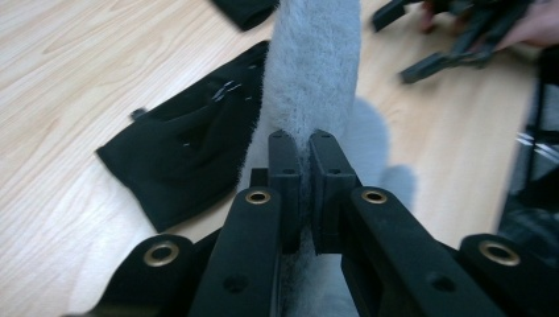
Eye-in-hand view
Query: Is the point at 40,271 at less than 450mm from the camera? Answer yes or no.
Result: yes
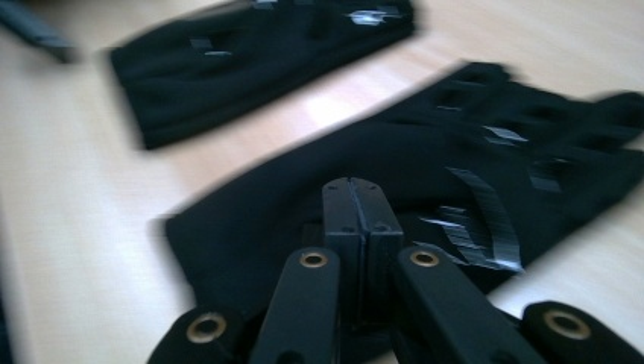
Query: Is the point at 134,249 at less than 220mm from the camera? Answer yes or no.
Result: yes
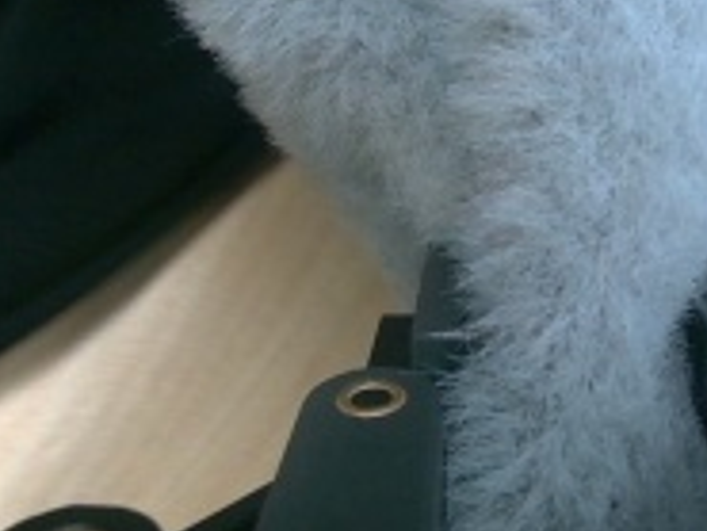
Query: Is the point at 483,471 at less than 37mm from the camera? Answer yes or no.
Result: no
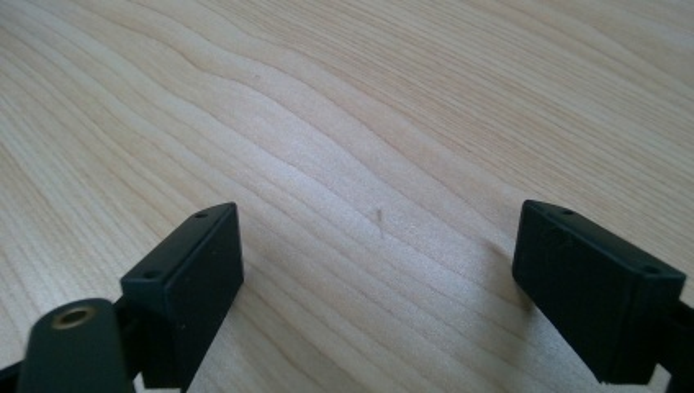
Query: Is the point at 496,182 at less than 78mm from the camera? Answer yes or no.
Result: no
